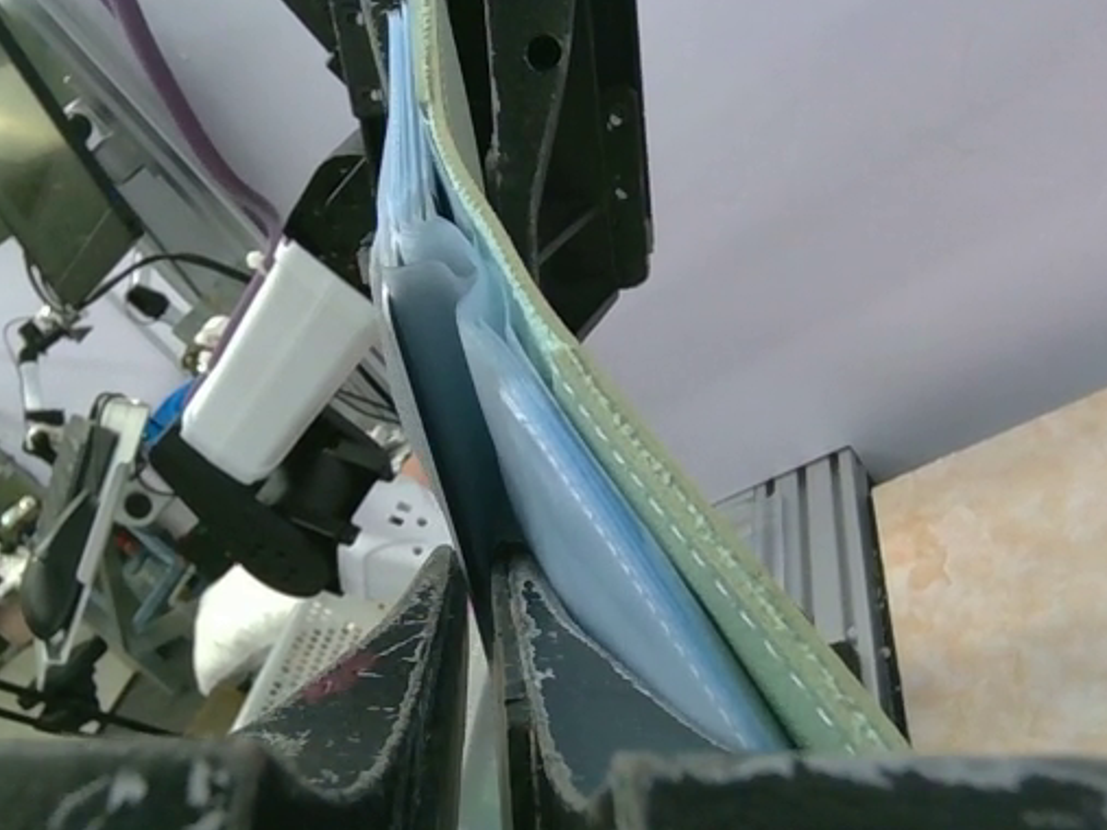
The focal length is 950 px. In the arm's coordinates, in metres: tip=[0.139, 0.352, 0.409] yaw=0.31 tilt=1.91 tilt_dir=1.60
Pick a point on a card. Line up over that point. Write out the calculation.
Card: pixel (437, 424)
Going straight down, the gripper lands: below the picture
Offset right in the picture ≈ 0.014 m
Offset up in the picture ≈ -0.017 m, after correcting for the viewing angle (in raw pixels, the point is above the landing spot)
Picture right, in the arm's axes = (cos(yaw), sin(yaw)) = (cos(0.31), sin(0.31)) = (0.952, 0.305)
Picture up, in the arm's axes = (-sin(yaw), cos(yaw)) = (-0.305, 0.952)
Move = offset right × picture right + offset up × picture up = 0.014 × (0.952, 0.305) + (-0.017) × (-0.305, 0.952) = (0.019, -0.012) m
New position = tip + move = (0.139, 0.352) + (0.019, -0.012) = (0.158, 0.340) m
Length of the move = √(0.019² + (-0.012)²) = 0.022 m
Lined up already (within 0.02 m)? 0.022 ≥ 0.02, so no
